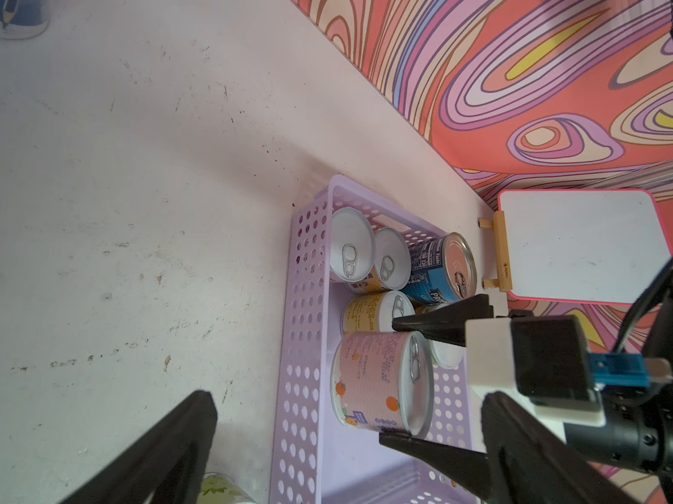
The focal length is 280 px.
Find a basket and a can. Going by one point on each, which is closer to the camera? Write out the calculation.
Basket: at (333, 466), depth ≈ 30.2 cm
Can: at (381, 386), depth ≈ 21.3 cm
Comparison: 21.3 < 30.2
Closer: can
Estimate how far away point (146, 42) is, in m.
0.262
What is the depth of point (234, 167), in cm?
29.6
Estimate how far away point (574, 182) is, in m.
0.773
